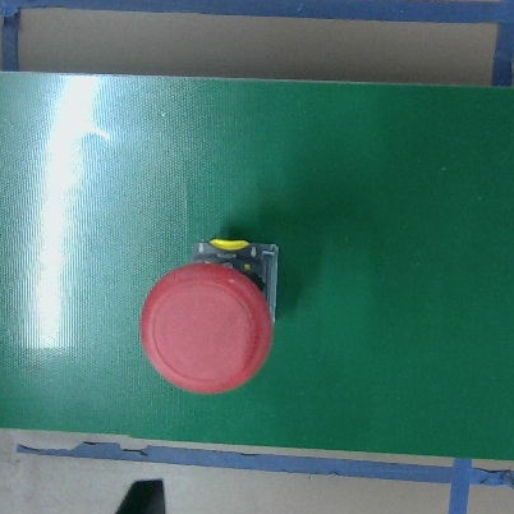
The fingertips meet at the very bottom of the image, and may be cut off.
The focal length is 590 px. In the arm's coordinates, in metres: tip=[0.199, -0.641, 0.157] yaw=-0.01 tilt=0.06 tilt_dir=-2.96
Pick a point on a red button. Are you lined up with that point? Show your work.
Red button: pixel (206, 316)
Where the gripper would land: (338, 386)
Offset right in the picture ≈ -0.040 m
Offset up in the picture ≈ 0.043 m
Picture right, in the arm's axes = (cos(yaw), sin(yaw)) = (cos(-0.01), sin(-0.01)) = (1.000, -0.010)
Picture up, in the arm's axes = (-sin(yaw), cos(yaw)) = (0.010, 1.000)
Move = offset right · picture right + offset up · picture up = -0.040 · (1.000, -0.010) + 0.043 · (0.010, 1.000) = (-0.040, 0.043) m
Goal = tip + move = (0.199, -0.641) + (-0.040, 0.043) = (0.159, -0.598) m
Length of the move = √((-0.040)² + 0.043²) = 0.059 m
Lined up (within 0.02 m)? 0.059 ≥ 0.02, so no
